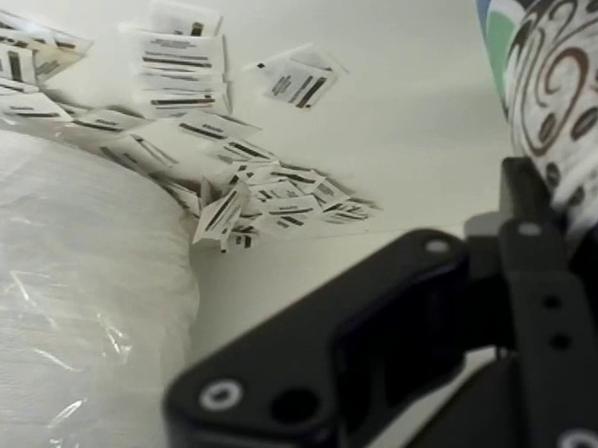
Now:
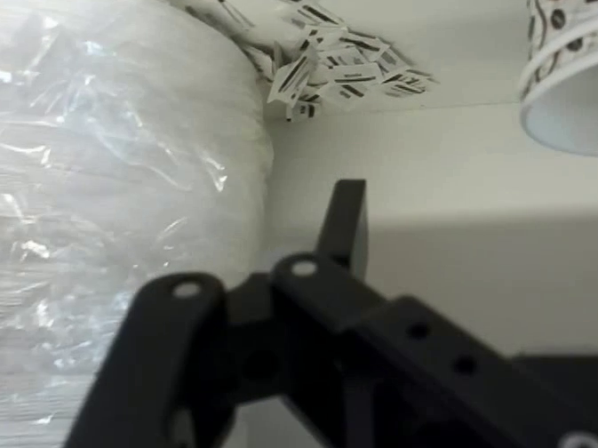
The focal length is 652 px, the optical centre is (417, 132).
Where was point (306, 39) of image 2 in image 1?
[234, 174]
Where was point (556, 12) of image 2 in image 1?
moved
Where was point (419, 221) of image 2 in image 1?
hidden
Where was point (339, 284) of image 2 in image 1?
on the gripper
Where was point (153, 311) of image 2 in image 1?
on the gripper
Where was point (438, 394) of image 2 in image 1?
on the gripper
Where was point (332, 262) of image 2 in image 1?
on the gripper
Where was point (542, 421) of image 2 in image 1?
on the gripper
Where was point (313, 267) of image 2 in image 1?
on the gripper
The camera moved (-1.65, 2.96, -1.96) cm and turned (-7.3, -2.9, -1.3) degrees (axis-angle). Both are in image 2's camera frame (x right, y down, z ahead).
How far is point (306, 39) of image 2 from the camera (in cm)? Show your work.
Same point in image 1: (234, 174)
Lens distortion: small
With the camera's turn undone = (234, 174) rotated by (7.3, 2.9, 1.3) degrees = (269, 87)
Shift in y = 87 - 39 = 48 px
Pixels from centre = 87 - 132 = -45 px
Depth = (focal length · move down - pixels from centre · move ahead) / shift = (652 · 2.96 - (-45) · (-1.96)) / 48 = (1929.92 - 88.2) / 48 = 1841.72 / 48 = 38.4 cm
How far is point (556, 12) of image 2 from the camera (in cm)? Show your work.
Same point in image 1: it moved, so can't triangulate
Depth by eye ≈ 18.8 cm
